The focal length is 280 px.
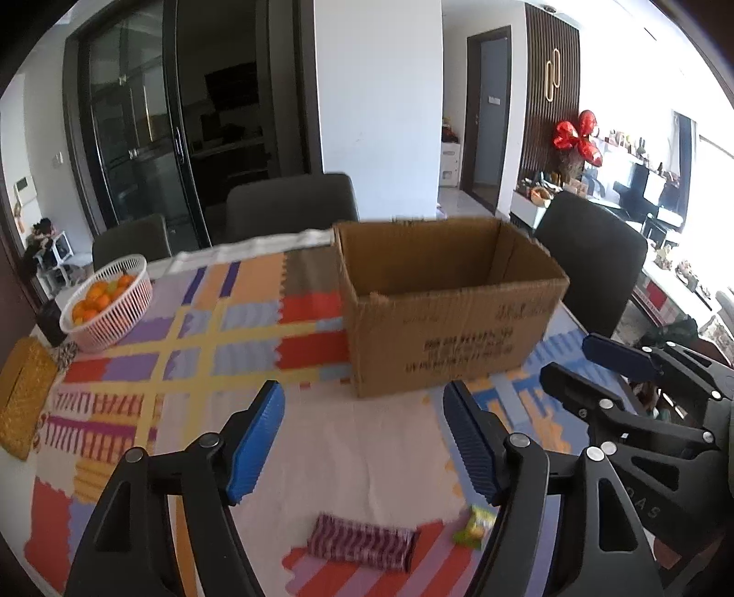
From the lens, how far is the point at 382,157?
124.9cm

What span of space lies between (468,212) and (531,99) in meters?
1.421

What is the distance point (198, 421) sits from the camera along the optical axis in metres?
0.292

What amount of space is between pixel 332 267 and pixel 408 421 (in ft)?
1.107

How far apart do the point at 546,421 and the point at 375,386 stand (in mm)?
222

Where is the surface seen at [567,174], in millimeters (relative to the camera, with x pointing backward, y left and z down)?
(-1925, -1947, -1318)

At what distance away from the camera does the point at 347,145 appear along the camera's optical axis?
3.876 feet

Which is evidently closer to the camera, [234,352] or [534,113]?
[234,352]

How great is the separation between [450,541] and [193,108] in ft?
13.616

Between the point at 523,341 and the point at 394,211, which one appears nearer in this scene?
the point at 523,341

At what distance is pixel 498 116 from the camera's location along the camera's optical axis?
98.84 inches

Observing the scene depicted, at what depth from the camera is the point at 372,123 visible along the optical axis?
1.125 m

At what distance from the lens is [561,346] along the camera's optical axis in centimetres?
36.3

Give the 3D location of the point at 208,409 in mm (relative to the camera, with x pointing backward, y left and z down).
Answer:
(-305, 198, 124)

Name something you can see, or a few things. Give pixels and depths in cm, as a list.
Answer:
- worktop (220,349): 38.3 cm

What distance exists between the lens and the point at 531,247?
0.301 m

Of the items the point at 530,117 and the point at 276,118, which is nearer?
the point at 276,118

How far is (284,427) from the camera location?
11.57 inches
